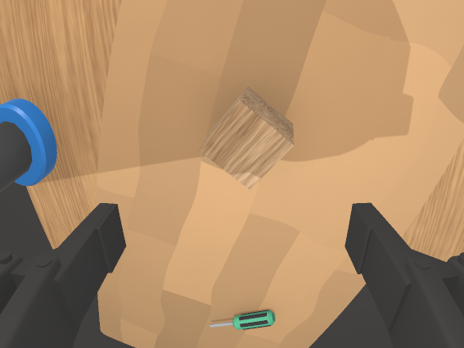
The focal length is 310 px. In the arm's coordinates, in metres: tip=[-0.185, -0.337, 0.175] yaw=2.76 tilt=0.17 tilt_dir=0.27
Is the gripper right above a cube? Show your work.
Cube: at (249, 138)
Going straight down, the gripper lands at: (257, 135)
Offset right in the image ≈ -0.006 m
Offset up in the image ≈ -0.002 m
Image right, in the arm's axes = (cos(yaw), sin(yaw)) = (cos(2.76), sin(2.76)) = (-0.928, 0.372)
Image up, in the arm's axes = (-sin(yaw), cos(yaw)) = (-0.372, -0.928)
Move = offset right × image right + offset up × image up = -0.006 × (-0.928, 0.372) + (-0.002) × (-0.372, -0.928) = (0.006, 0.000) m
New position = tip + move = (-0.185, -0.337) + (0.006, 0.000) = (-0.179, -0.337) m
Length of the move = √(0.006² + 0.000²) = 0.006 m
Lined up (within 0.02 m)? 0.006 < 0.02, so yes
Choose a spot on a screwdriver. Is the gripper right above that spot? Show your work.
Screwdriver: at (250, 320)
Going straight down, the gripper lands at: (257, 135)
Offset right in the image ≈ -0.004 m
Offset up in the image ≈ -0.224 m
Image right, in the arm's axes = (cos(yaw), sin(yaw)) = (cos(2.76), sin(2.76)) = (-0.928, 0.372)
Image up, in the arm's axes = (-sin(yaw), cos(yaw)) = (-0.372, -0.928)
Move = offset right × image right + offset up × image up = -0.004 × (-0.928, 0.372) + (-0.224) × (-0.372, -0.928) = (0.087, 0.206) m
New position = tip + move = (-0.185, -0.337) + (0.087, 0.206) = (-0.098, -0.131) m
Length of the move = √(0.087² + 0.206²) = 0.224 m
Lined up (within 0.02 m)? 0.224 ≥ 0.02, so no
